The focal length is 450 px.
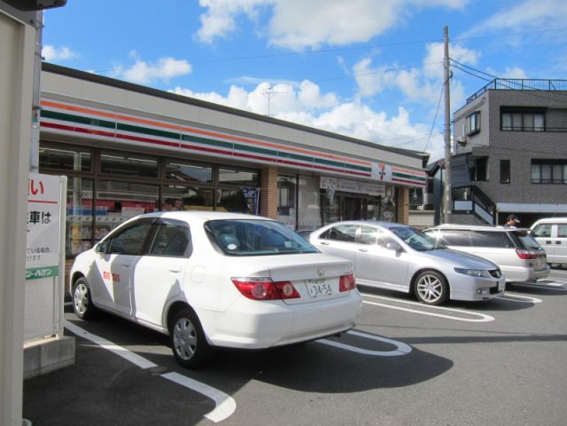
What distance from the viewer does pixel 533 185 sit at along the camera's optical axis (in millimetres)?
30438

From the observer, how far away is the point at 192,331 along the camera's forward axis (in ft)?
14.5

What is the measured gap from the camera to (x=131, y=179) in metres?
10.3

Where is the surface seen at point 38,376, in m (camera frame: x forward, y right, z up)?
(4.25, -2.29, -1.53)

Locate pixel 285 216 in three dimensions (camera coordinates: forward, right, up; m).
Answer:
(14.45, 0.07, -0.13)

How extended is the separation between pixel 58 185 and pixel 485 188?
101 ft

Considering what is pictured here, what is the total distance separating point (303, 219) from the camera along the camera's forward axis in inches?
596

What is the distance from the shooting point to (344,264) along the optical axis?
4781 millimetres

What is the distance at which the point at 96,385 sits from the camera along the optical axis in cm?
410

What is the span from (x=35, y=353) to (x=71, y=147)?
613 cm

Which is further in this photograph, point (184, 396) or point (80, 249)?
point (80, 249)

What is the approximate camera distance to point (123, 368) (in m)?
4.51

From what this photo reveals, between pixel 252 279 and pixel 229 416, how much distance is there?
1122mm

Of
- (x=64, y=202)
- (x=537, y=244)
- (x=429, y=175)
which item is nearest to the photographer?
(x=64, y=202)

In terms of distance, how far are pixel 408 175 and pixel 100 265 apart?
15196mm

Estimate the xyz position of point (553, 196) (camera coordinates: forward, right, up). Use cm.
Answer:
(3022, 1795, 109)

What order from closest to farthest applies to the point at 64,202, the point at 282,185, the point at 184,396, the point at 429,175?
1. the point at 184,396
2. the point at 64,202
3. the point at 282,185
4. the point at 429,175

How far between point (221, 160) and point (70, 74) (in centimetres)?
426

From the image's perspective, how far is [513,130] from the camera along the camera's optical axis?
30.7 meters

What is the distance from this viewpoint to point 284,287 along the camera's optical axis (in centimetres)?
414

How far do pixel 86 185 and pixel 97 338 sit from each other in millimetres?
5059

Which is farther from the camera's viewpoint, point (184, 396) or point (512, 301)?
point (512, 301)

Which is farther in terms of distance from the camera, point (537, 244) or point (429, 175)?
point (429, 175)
